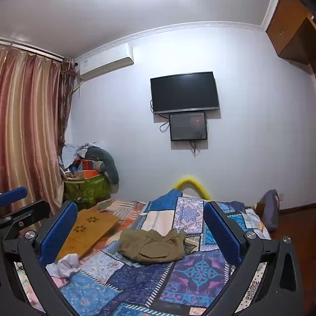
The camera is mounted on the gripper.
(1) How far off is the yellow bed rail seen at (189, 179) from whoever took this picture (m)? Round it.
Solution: 1.6
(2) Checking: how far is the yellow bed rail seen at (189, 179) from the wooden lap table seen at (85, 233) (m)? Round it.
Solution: 1.2
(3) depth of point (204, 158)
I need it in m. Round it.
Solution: 1.6
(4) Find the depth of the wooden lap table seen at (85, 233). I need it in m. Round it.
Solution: 0.7
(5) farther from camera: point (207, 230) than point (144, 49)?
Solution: no
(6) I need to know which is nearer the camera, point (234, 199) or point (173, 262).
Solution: point (173, 262)
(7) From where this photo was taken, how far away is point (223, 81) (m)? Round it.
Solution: 1.4
